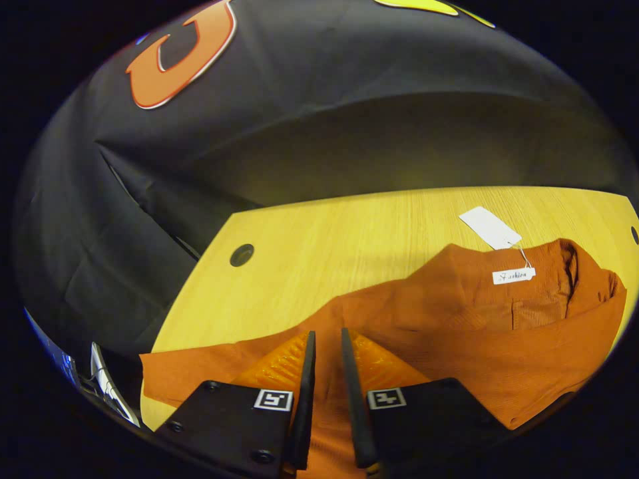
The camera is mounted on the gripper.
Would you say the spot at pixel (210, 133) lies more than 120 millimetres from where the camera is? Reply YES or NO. YES
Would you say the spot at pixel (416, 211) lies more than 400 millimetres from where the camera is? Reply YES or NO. NO
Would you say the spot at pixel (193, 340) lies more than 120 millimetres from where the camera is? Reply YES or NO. YES
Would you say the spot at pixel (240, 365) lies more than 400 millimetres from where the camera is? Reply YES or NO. NO
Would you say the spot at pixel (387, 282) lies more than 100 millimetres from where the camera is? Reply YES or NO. YES
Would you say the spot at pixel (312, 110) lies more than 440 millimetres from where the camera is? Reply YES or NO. NO
